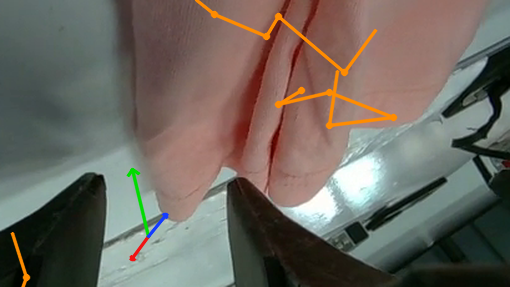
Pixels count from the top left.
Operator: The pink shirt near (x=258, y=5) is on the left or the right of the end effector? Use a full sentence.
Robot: The side of the gripper that the pink shirt near (x=258, y=5) is on is the right.
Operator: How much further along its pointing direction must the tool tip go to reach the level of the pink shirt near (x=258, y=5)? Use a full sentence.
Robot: In the gripper's forward direction, the gap from the tips to the pink shirt near (x=258, y=5) measures 0.6 inches.
